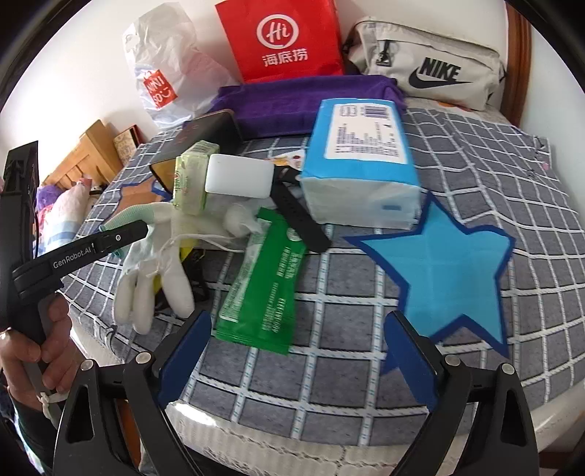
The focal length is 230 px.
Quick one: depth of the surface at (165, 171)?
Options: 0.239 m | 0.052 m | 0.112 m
0.239 m
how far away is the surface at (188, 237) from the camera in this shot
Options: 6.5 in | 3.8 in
6.5 in
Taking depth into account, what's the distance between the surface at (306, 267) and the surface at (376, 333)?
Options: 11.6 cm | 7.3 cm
7.3 cm
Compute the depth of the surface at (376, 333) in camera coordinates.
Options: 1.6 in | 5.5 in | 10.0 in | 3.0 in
5.5 in
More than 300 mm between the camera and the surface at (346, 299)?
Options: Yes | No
No
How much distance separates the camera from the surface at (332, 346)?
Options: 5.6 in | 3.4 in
5.6 in
